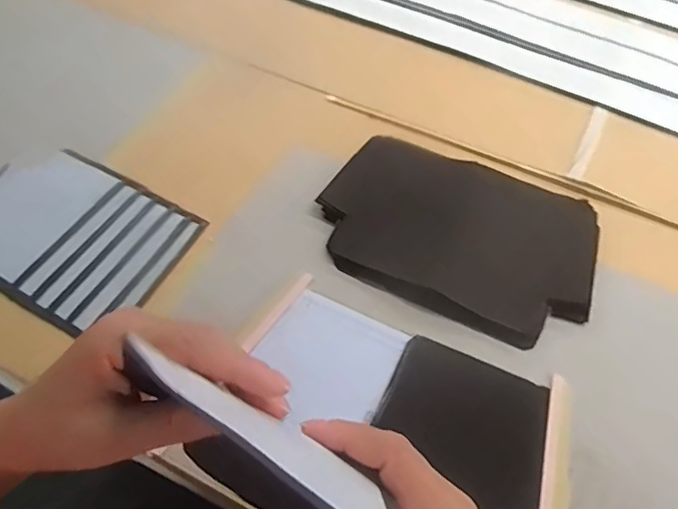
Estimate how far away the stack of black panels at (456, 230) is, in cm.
59.2
